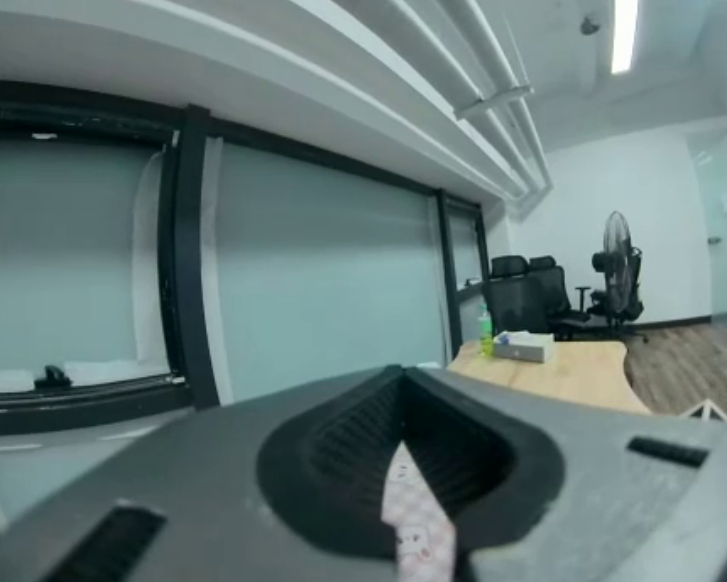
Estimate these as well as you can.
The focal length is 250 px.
Estimate the distance from the camera to pixel column 350, row 281. (in m) Digits only.

1.29

So is pixel column 364, row 193 further from the camera than 2.9 metres, would you say? Yes or no?

no

Next: pixel column 553, row 73 or pixel column 506, row 362, which is closer to the camera?

pixel column 506, row 362

Compute the depth of pixel column 364, row 200 in camera coordinates. (in m) Digits only.

1.35

Work out how far pixel column 288, row 379 is from the camera's viewpoint. (in m) Digits only.

1.05

How far does pixel column 364, row 200 sit from pixel column 590, row 102, in m? Digits only.

3.57

Report the depth value at pixel column 590, row 102. (in m) Digits only.

1.95

